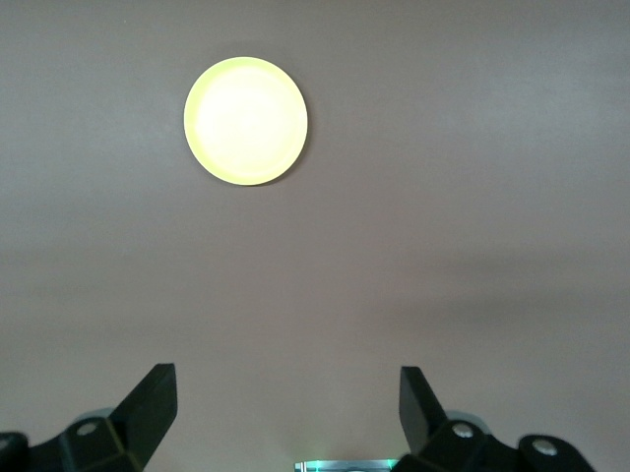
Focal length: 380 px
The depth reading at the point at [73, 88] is 22.9 in.
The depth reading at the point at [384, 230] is 23.9 in.
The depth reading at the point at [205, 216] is 24.0 in.
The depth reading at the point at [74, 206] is 24.2 in.
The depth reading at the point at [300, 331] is 25.2 in.
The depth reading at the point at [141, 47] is 22.3 in.
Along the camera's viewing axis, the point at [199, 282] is 24.8 in out.
